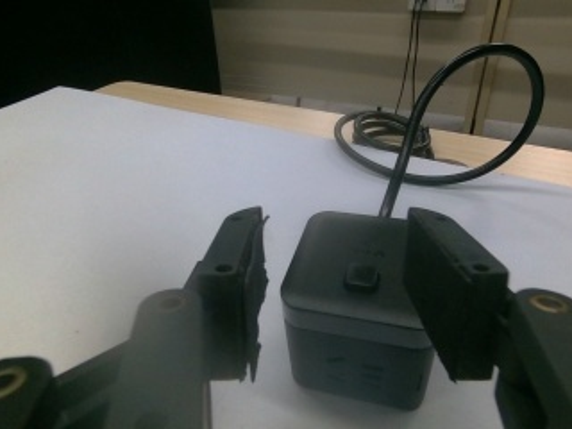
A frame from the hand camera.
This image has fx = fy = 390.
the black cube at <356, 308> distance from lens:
13.8 cm.
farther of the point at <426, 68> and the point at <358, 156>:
The point at <426, 68>.
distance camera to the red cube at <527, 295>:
Red cube not visible.
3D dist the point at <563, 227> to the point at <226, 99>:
42.4 cm.
